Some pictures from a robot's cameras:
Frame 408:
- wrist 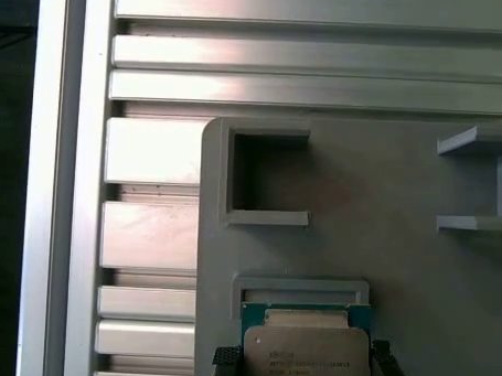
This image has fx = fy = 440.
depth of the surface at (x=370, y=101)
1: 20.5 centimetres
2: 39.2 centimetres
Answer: 1
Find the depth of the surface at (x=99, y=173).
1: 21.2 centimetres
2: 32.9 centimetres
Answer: 1
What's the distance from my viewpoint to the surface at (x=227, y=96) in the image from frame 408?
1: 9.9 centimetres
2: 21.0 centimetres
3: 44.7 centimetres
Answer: 2
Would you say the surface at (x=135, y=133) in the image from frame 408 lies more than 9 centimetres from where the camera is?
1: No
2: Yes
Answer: 2
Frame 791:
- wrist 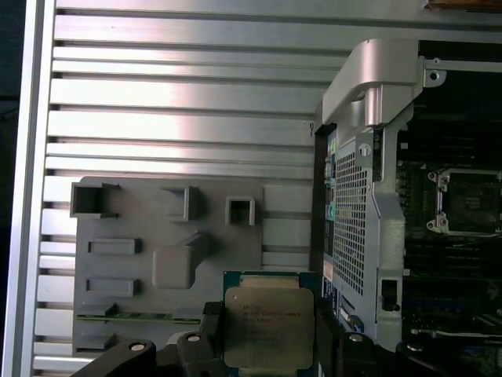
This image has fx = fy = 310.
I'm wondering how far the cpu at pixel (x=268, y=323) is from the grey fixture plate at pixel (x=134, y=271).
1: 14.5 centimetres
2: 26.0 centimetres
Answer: 2
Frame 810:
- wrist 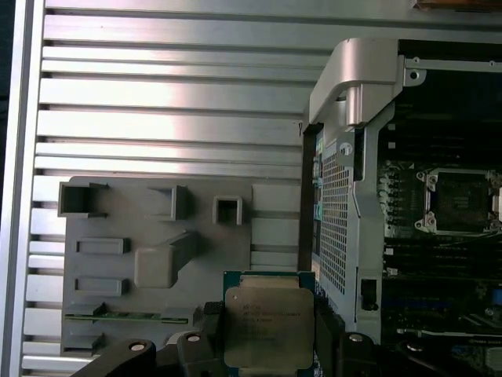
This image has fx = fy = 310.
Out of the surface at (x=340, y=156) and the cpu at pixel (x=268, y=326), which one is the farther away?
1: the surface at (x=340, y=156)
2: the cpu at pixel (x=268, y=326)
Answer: 1
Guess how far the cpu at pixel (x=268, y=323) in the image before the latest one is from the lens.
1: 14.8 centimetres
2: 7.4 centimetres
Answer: 1
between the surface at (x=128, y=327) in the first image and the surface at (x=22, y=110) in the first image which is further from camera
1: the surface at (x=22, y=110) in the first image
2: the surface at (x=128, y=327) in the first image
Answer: 1
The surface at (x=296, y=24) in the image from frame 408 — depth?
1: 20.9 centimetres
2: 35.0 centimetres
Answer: 1
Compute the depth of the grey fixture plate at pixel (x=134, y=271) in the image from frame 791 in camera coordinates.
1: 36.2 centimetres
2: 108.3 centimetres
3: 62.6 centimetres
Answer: 1
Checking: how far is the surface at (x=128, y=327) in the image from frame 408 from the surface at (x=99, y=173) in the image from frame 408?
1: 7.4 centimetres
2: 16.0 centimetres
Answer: 1
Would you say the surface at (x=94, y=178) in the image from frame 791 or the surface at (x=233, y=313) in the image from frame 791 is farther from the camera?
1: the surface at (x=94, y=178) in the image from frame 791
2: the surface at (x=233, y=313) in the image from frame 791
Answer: 1
